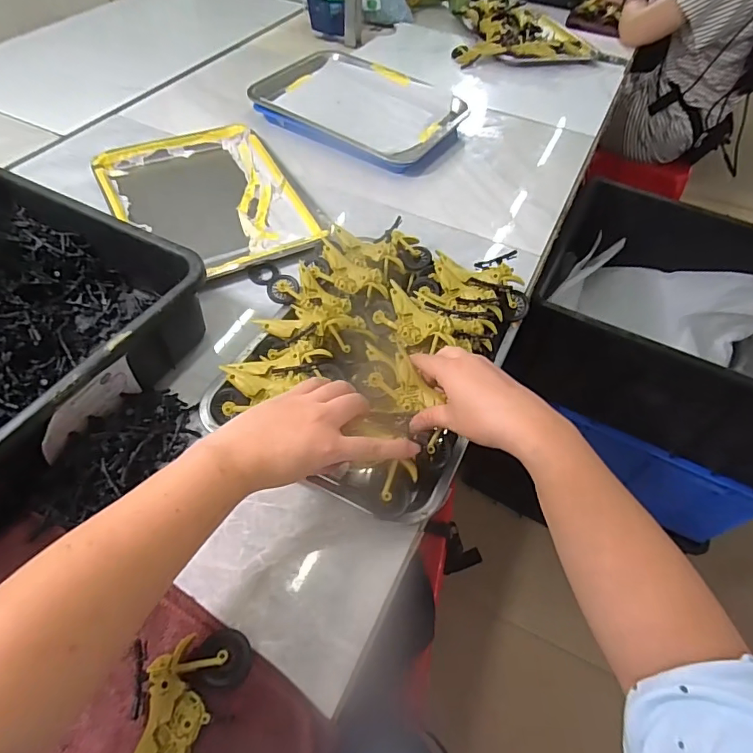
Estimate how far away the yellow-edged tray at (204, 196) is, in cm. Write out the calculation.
Edges: (91, 163), (325, 233)
True size ~ 37.0 cm
Size in the image = sqrt((325 - 91)**2 + (233 - 163)**2) = 244 px
Focal length ~ 480 px
Distance from the camera = focal length * true size / size in the image = 480 * 37.0 / 244 = 72.8 cm
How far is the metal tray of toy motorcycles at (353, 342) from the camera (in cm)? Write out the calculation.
Edges: (507, 263), (381, 519)
True size ~ 31.3 cm
Size in the image = sqrt((507 - 381)**2 + (519 - 263)**2) = 285 px
Distance from the camera = focal length * true size / size in the image = 480 * 31.3 / 285 = 52.7 cm
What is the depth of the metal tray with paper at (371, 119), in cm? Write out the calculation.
Edges: (267, 75), (450, 147)
True size ~ 36.2 cm
Size in the image = sqrt((450 - 267)**2 + (147 - 75)**2) = 197 px
Distance from the camera = focal length * true size / size in the image = 480 * 36.2 / 197 = 88.2 cm
